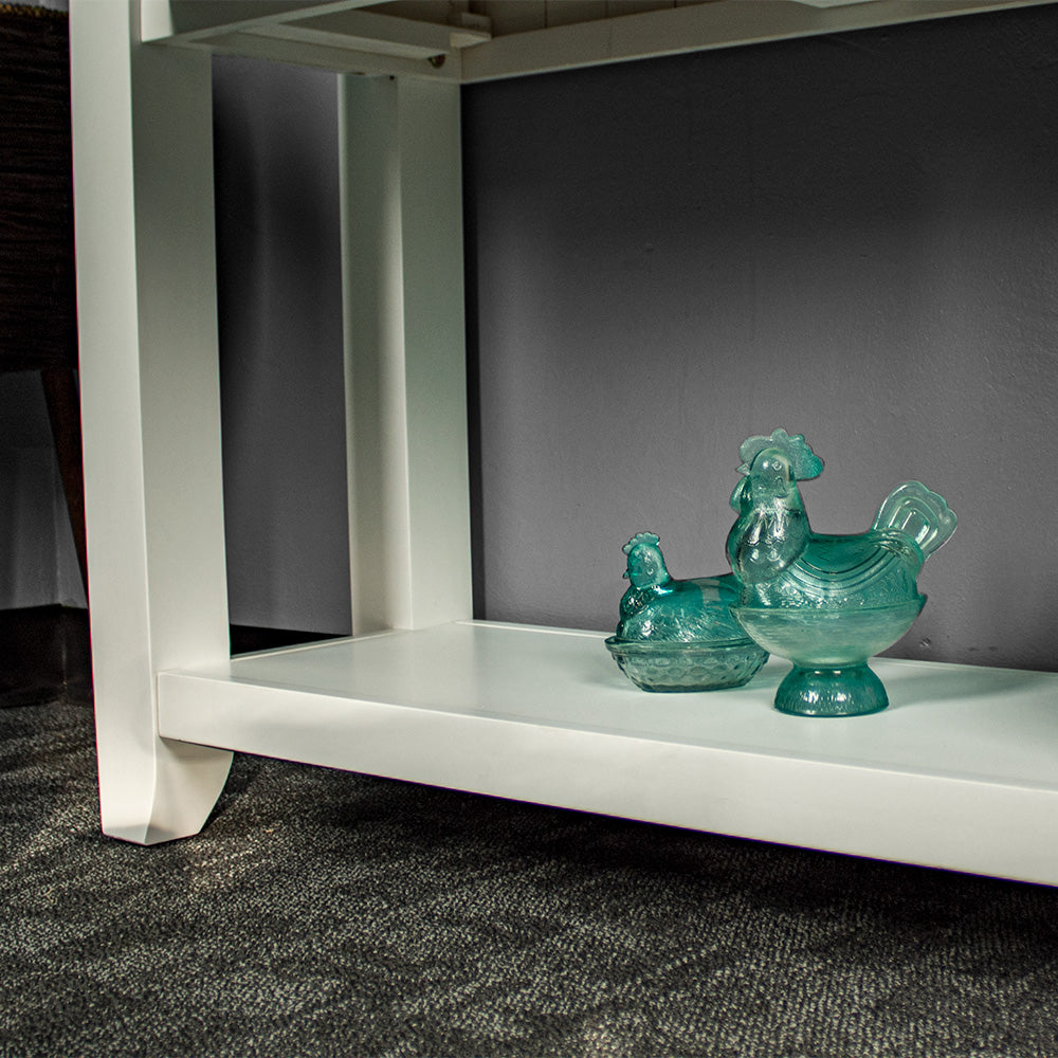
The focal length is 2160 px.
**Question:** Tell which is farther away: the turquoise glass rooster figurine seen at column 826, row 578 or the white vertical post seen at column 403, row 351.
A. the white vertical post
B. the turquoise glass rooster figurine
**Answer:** A.

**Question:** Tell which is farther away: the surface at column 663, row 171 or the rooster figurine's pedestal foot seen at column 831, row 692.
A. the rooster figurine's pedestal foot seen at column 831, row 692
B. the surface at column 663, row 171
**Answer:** B.

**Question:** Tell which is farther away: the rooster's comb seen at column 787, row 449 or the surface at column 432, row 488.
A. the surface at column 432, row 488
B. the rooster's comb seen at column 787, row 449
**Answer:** A.

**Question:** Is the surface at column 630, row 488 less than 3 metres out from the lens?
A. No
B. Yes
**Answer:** B.

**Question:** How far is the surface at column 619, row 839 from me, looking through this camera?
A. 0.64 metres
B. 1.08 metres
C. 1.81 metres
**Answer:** C.

